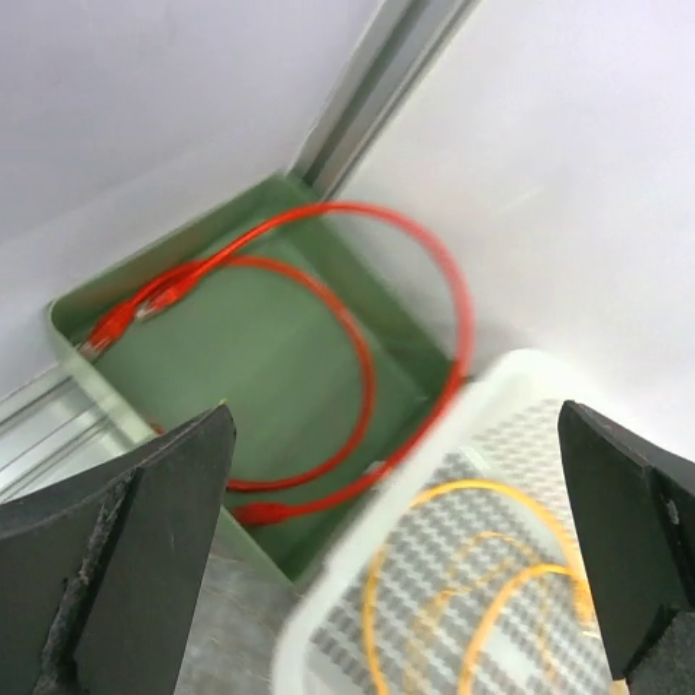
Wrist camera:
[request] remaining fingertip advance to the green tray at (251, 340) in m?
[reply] About 0.178 m.
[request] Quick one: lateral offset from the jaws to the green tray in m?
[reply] 0.104 m to the left.
